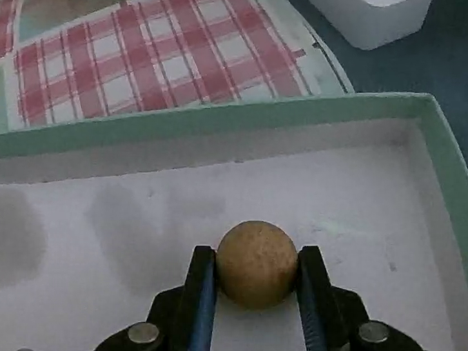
[request] What sign is the white tray at (363, 178)'s horizontal offset from centre if leftward counts as positive, positive or negative?
[reply] negative
[request] If the gripper is at the image centre, which way, right or left, must it move in the image to reach the white tray at (363, 178)?
[reply] right
